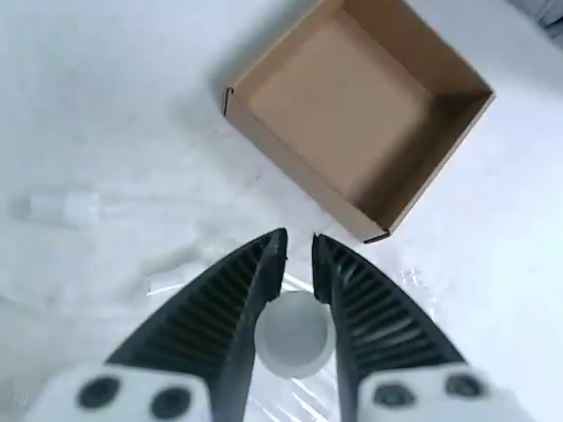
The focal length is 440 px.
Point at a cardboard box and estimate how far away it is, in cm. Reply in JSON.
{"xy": [344, 118], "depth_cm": 37.4}
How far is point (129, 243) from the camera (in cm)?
31.1
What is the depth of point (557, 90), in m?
0.438
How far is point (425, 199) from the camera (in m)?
0.375
